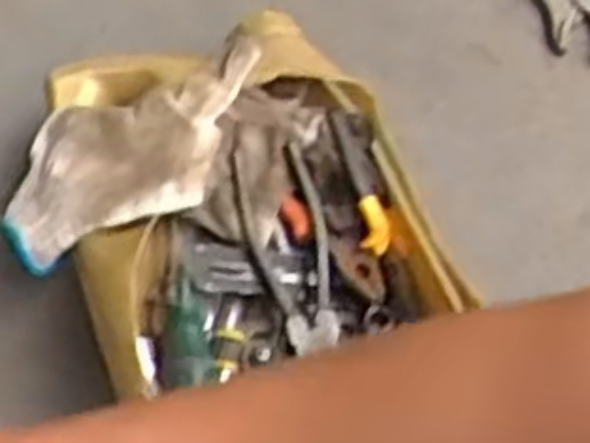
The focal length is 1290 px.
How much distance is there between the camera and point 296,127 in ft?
2.805

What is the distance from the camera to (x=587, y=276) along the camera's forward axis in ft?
2.960

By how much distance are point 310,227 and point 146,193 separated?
0.124 meters

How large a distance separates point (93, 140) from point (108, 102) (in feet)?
0.183

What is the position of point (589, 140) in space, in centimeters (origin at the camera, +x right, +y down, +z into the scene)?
(21.0, -5.8, 93.7)

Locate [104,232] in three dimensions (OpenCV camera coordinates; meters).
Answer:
(-0.111, 0.007, 0.749)

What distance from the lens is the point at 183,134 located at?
777 mm

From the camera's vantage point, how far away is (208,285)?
31.04 inches

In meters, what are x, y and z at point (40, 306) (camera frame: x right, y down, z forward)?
(-0.163, 0.054, 0.820)

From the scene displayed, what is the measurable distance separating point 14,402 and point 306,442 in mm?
464

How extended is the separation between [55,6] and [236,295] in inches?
10.24

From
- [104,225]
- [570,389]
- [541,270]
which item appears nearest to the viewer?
[570,389]

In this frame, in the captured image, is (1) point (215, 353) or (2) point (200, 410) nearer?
(2) point (200, 410)

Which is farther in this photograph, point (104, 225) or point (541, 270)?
point (541, 270)

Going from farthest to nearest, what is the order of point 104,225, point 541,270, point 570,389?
point 541,270
point 104,225
point 570,389

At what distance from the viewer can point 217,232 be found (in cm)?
81.6

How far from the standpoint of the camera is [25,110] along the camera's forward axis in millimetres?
886

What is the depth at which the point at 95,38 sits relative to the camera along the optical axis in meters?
0.919

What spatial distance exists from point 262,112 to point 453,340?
425 millimetres

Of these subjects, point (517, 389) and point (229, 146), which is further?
point (229, 146)

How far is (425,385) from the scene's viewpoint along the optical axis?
0.400 meters

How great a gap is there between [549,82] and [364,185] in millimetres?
199

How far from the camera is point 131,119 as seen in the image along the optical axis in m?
0.777
